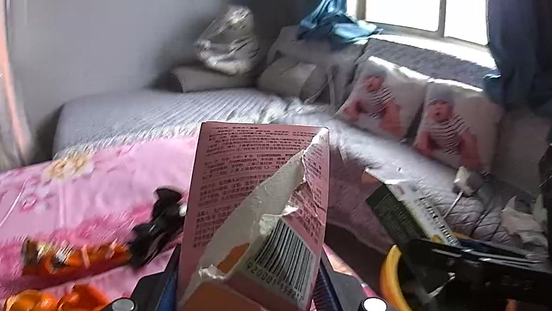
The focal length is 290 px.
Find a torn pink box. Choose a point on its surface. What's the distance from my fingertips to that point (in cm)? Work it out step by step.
Where the fingertips would meet: pixel (248, 250), depth ≈ 13.1 cm
Torn pink box: pixel (257, 217), depth ≈ 9.1 cm
Forward = object depth − fingertip depth = 9.1 − 13.1 = -4.0 cm
Right of the fingertips ≈ 0.3 cm
Down from the fingertips ≈ -2.1 cm
Total distance = √(forward² + right² + down²) = √((-4.0)² + 0.3² + (-2.1)²) = 4.5 cm
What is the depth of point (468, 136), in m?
0.922
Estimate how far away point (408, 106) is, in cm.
116.4
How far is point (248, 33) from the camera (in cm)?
188.4
